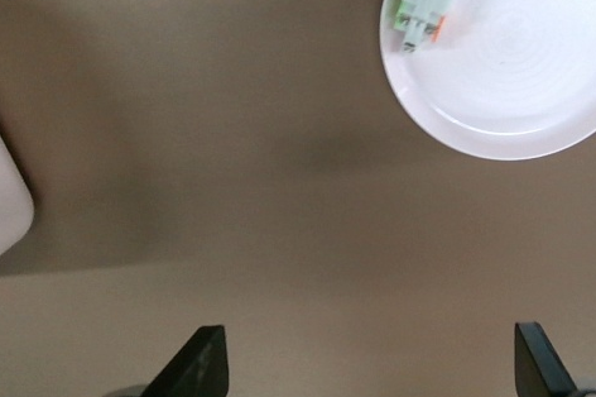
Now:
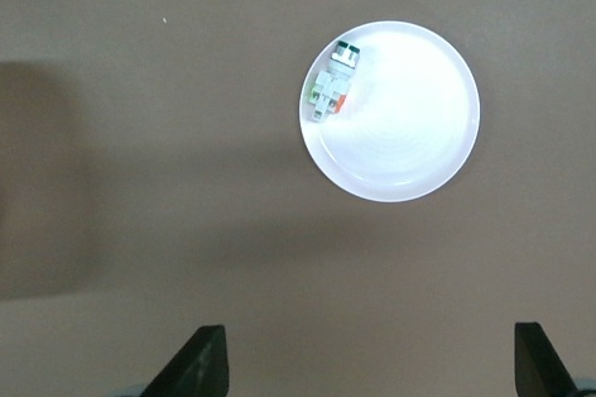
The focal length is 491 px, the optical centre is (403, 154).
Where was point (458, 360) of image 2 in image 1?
[593, 337]
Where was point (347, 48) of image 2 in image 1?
out of view
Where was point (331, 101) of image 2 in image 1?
[428, 27]
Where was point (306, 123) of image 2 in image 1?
[390, 57]
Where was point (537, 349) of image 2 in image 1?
on the gripper
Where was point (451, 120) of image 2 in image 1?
out of view
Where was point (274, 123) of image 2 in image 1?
[346, 56]
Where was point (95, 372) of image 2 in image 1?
[179, 338]
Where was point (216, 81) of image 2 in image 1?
[260, 2]
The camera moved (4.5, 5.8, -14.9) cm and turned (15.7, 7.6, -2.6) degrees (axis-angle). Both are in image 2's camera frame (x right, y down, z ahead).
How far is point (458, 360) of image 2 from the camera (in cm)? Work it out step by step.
In image 1: (593, 337)
Lens distortion: small
Corrected for the turn = (593, 337) rotated by (-15.7, -7.6, 2.6) degrees = (532, 508)
Disparity in y = 508 − 360 = 148 px
Pixels from centre = 508 − 154 = 354 px
Depth = (focal length × move down − pixels from centre × move ahead) / disparity = (491 × 5.8 − 354 × (-14.9)) / 148 = (2847.8 − (-5274.6)) / 148 = 8122.4 / 148 = 54.9 cm
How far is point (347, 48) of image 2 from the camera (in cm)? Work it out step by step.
In image 1: out of view, so can't triangulate
Depth ≈ 48.0 cm
